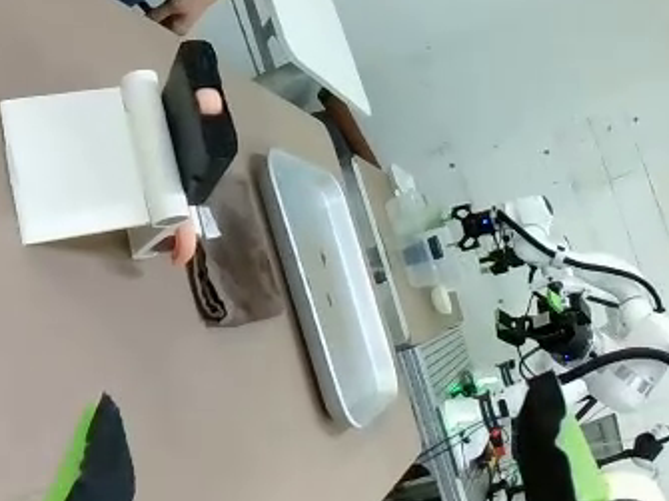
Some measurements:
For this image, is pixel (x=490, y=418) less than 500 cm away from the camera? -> yes
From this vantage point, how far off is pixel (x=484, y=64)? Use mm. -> roughly 3933 mm
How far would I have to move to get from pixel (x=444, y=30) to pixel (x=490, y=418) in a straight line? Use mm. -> roughly 2505 mm
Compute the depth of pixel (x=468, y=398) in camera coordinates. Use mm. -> roughly 2250 mm
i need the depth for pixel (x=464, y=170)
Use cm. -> roughly 395.8 cm
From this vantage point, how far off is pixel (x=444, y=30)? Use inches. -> roughly 157.1 in
